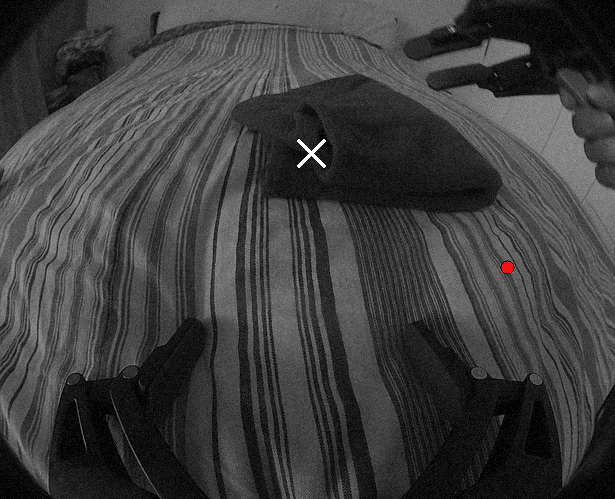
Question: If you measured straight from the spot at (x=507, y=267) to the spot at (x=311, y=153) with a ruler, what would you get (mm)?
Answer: Roughly 163 millimetres.

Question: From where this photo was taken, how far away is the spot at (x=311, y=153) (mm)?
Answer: That's 126 millimetres.

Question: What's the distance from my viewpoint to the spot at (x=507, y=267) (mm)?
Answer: The spot at (x=507, y=267) sits about 130 millimetres away.

